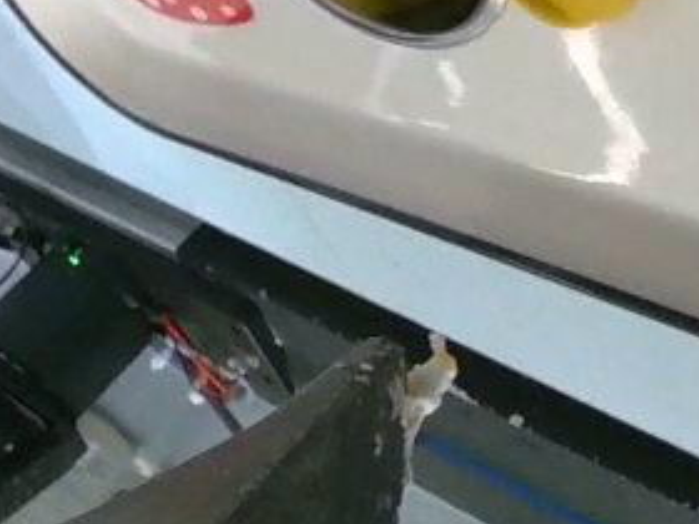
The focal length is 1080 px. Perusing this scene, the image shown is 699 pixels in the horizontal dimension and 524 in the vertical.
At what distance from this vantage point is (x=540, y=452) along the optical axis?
0.39 metres

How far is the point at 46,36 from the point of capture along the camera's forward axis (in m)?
0.36

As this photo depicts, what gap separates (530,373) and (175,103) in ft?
0.45

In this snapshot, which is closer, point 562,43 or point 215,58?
point 562,43

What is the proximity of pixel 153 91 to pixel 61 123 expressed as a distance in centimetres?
12.2

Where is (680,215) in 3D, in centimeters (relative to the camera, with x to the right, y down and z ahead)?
(7.1, -1.0, 22.5)

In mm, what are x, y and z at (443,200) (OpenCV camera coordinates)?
(25, -16, 285)

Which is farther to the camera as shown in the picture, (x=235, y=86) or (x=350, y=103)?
(x=235, y=86)

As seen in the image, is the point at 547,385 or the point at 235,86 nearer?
the point at 235,86

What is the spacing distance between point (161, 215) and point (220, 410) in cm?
15.7

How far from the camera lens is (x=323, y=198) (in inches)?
13.70

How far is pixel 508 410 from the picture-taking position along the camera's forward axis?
15.18 inches

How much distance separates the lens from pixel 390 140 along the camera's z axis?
284 millimetres

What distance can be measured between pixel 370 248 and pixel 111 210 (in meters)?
0.18

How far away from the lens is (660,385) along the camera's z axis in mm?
295

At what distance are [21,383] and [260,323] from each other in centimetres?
10.7

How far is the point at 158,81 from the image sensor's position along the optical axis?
1.124 feet

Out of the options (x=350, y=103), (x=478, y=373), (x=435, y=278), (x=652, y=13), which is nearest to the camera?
(x=652, y=13)

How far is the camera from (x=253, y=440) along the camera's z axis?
109 mm

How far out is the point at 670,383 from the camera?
291mm

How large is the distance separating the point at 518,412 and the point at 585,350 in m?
0.08

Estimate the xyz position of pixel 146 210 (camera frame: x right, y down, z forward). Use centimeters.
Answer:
(-8.4, -2.3, 49.5)

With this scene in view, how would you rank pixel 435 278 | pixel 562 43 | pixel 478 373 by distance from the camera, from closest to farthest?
pixel 562 43 → pixel 435 278 → pixel 478 373
